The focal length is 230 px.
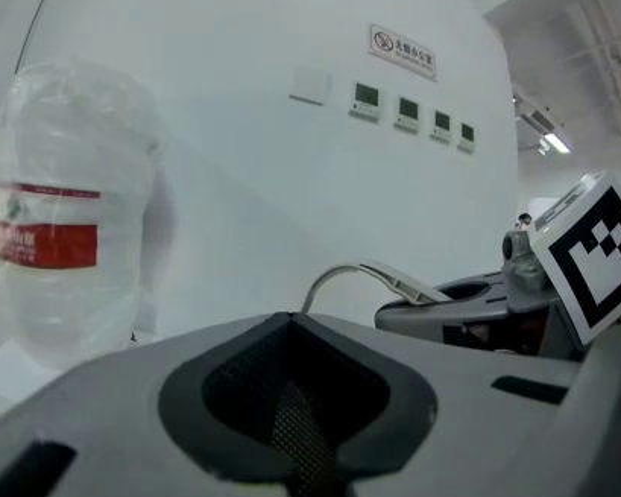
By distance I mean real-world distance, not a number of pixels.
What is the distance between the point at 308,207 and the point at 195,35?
0.485 meters

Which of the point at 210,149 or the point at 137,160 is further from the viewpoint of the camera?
the point at 210,149

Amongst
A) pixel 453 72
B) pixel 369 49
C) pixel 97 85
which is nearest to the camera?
pixel 97 85

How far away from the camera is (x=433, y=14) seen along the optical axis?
514mm

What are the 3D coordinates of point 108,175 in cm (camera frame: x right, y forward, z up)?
(-24.6, 20.7, 7.9)

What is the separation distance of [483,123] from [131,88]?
102.0cm

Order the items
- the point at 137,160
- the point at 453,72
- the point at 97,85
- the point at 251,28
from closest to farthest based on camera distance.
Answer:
1. the point at 97,85
2. the point at 137,160
3. the point at 251,28
4. the point at 453,72

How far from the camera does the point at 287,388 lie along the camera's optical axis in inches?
4.34

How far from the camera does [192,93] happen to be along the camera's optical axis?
368 millimetres

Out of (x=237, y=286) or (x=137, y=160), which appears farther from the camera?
(x=237, y=286)

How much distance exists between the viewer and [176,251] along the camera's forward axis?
432 mm

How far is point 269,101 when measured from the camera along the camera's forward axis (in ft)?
1.396

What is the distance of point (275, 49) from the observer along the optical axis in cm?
40.0

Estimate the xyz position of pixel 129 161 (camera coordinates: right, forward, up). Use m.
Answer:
(-0.229, 0.223, 0.102)

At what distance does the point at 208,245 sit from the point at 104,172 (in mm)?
266

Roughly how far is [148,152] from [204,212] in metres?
0.205

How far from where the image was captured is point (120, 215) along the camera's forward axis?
9.81 inches

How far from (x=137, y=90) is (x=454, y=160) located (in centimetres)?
81.2

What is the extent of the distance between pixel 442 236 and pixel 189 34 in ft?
2.861

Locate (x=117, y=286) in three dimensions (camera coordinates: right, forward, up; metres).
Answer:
(-0.273, 0.268, -0.067)

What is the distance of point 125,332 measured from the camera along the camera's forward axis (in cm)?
29.8

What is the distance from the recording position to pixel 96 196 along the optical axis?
203 millimetres

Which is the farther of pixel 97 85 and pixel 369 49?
pixel 369 49
